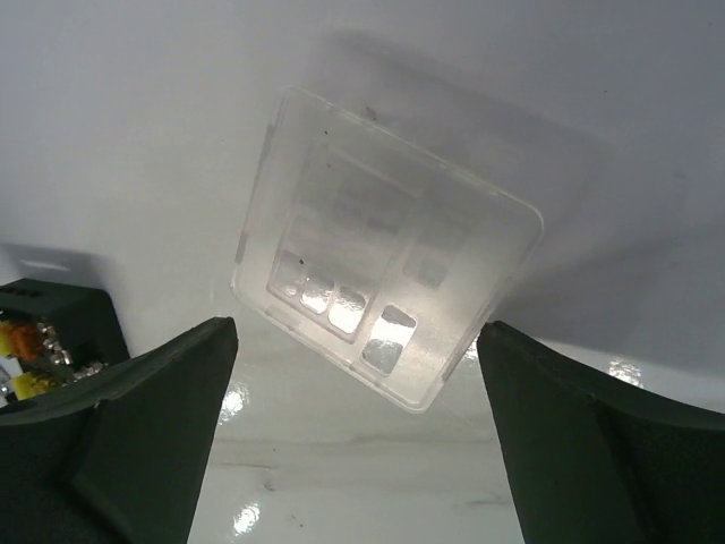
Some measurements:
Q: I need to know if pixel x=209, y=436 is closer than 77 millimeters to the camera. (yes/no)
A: no
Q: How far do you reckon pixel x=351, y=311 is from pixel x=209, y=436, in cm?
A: about 7 centimeters
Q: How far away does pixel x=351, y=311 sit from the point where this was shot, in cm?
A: about 18 centimeters
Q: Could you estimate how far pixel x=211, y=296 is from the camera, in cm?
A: about 21 centimeters
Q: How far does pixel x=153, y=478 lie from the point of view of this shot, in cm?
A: about 9 centimeters
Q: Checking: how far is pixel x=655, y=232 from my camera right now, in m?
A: about 0.13 meters
